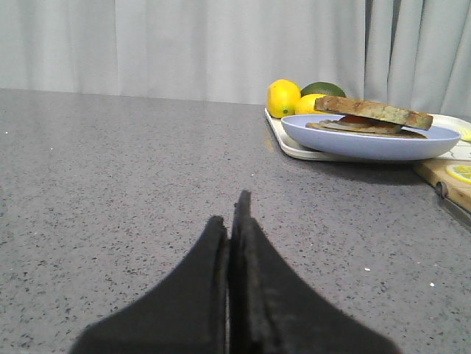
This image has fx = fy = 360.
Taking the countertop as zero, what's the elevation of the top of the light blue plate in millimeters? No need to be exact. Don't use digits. fifty-six millimetres
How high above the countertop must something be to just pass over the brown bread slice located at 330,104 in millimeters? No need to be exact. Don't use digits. eighty-one millimetres
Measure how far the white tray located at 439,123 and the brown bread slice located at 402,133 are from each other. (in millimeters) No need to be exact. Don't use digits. three hundred six millimetres
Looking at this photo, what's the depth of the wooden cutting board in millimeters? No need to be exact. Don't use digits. four hundred thirteen millimetres
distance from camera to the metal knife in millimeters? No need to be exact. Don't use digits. three hundred sixty-six millimetres
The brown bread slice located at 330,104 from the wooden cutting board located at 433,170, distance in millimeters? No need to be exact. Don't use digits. one hundred thirty-seven millimetres
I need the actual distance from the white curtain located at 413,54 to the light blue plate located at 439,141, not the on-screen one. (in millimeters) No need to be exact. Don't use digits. four hundred fifty-three millimetres
